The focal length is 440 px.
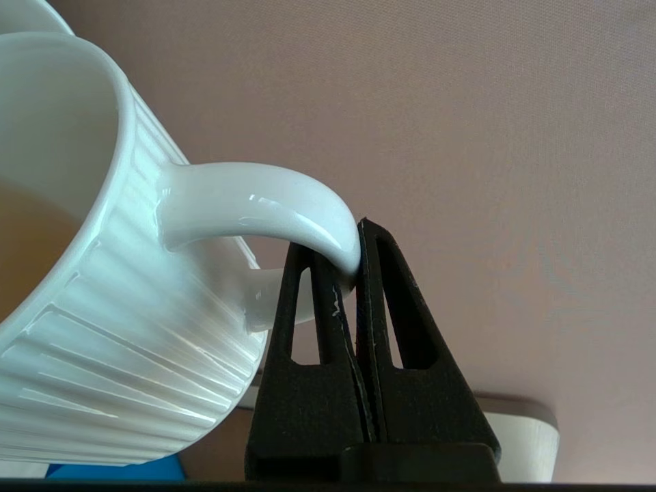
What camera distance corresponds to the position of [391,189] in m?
0.36

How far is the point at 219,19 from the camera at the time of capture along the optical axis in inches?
11.93

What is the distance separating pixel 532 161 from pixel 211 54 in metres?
0.24

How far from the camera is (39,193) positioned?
126 mm

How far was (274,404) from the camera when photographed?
0.250 ft

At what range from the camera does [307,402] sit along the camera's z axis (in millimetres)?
78

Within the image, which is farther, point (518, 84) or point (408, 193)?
point (408, 193)

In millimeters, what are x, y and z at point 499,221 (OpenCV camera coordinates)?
(132, -19, 344)

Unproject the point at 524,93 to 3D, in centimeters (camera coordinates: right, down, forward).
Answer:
(12.4, -9.7, 28.2)

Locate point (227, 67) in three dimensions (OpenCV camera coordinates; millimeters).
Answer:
(-75, -133, 324)

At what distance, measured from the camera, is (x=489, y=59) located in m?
0.28

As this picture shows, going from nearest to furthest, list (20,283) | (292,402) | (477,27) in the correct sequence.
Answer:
(292,402) → (20,283) → (477,27)

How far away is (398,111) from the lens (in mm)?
319

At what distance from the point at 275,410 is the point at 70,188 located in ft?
0.30

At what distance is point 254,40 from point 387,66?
0.10 metres

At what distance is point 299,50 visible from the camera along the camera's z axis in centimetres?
30.6

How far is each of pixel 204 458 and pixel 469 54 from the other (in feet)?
1.83

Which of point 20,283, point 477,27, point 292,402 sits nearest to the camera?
point 292,402

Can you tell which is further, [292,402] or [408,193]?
[408,193]

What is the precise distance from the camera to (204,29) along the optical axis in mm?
310

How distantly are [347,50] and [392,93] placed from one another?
0.141 feet

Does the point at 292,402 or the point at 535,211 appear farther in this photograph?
the point at 535,211

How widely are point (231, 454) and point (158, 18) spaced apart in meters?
0.49
